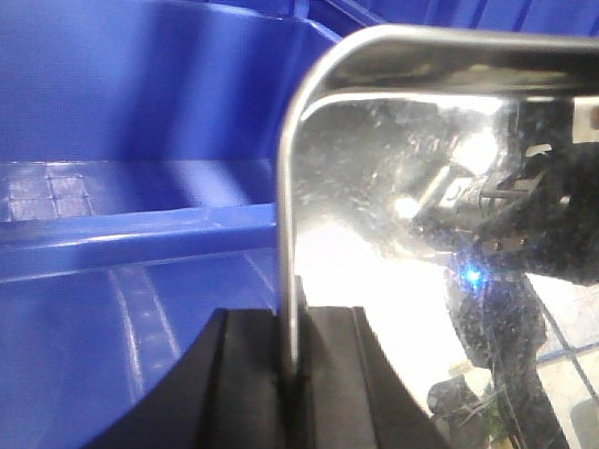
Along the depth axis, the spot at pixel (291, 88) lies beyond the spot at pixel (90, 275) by 35.5 centimeters.
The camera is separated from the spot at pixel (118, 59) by 47.8 centimeters.
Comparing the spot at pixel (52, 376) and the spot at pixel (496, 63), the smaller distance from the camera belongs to the spot at pixel (496, 63).
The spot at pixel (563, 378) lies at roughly 19.2 centimeters from the camera.
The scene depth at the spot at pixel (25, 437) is 25.7 centimeters.
